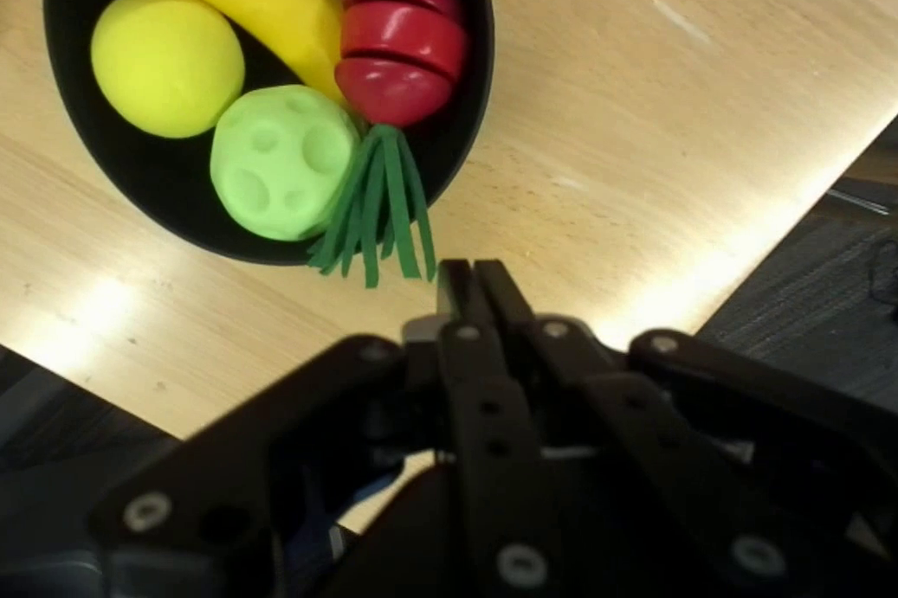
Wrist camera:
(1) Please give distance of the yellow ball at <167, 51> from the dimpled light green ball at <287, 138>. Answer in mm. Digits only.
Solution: 55
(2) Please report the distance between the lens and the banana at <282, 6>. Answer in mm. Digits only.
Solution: 247
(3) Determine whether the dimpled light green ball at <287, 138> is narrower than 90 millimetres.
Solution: Yes
